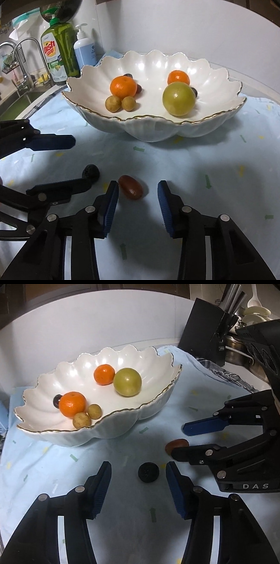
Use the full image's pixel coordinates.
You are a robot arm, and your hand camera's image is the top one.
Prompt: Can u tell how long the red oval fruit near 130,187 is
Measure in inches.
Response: 1.1 in.

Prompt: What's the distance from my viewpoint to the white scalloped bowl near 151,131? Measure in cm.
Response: 11.1 cm.

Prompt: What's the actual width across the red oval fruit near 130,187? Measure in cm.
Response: 1.9 cm.

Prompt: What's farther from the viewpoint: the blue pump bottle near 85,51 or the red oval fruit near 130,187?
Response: The blue pump bottle.

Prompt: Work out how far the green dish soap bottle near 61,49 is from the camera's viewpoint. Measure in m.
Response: 0.259 m.

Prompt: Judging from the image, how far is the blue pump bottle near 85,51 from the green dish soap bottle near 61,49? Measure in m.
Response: 0.078 m.

